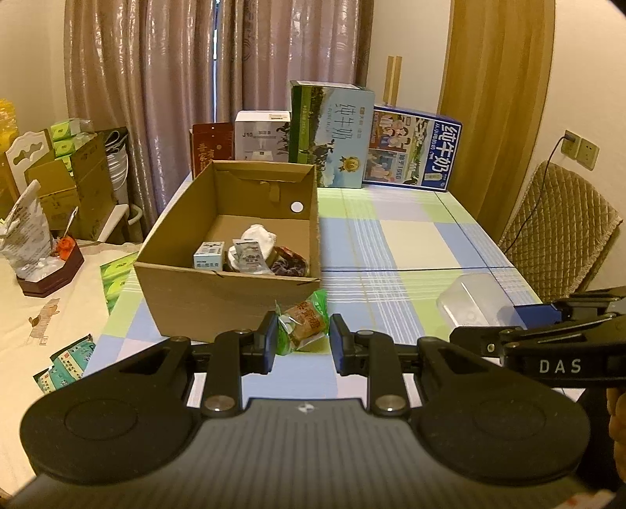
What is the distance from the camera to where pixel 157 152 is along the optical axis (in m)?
1.516

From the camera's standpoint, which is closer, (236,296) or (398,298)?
(236,296)

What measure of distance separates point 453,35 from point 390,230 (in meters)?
0.658

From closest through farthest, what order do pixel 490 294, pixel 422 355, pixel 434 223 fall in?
pixel 422 355
pixel 490 294
pixel 434 223

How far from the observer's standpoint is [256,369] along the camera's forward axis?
0.099 metres

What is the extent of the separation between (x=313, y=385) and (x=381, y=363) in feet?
0.939

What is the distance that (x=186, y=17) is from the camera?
1.084 m

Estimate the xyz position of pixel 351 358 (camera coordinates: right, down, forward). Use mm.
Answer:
(16, 38, 94)

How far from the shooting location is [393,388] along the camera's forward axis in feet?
0.211

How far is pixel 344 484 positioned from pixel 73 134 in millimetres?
1554

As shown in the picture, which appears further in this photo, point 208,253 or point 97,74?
point 97,74

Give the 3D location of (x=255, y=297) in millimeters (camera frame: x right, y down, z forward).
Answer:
(-55, 55, 306)

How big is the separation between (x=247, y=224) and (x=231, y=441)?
57.7 cm

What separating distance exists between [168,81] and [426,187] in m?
1.447

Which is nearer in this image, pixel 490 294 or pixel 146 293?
pixel 490 294

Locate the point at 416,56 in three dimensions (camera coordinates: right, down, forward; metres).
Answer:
(0.404, -0.700, 0.844)

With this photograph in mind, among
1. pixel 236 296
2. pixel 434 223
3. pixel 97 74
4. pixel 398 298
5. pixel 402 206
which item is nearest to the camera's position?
pixel 236 296

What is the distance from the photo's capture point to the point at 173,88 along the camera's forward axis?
1.346 metres

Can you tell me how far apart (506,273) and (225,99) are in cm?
150.3

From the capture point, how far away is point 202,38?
3.900 ft

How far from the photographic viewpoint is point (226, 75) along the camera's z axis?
51.83 inches

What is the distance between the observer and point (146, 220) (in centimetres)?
171.0

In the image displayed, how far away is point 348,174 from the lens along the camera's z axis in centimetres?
76.2
